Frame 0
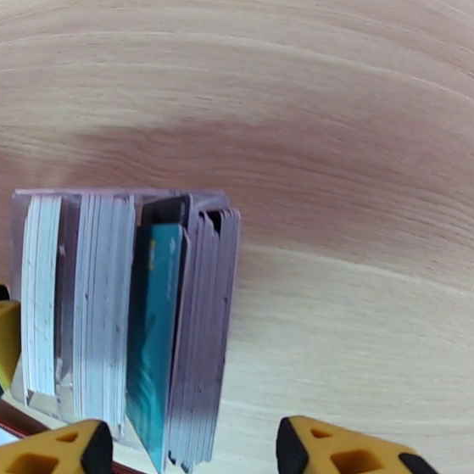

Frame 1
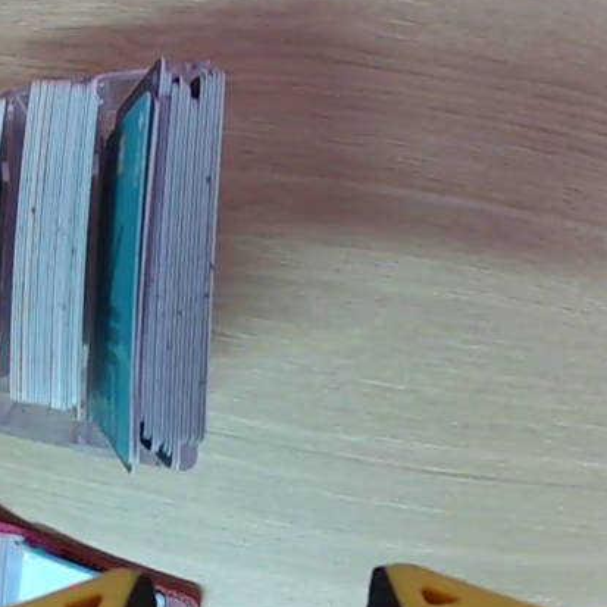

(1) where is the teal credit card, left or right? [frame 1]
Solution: left
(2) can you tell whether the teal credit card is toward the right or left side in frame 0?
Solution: left
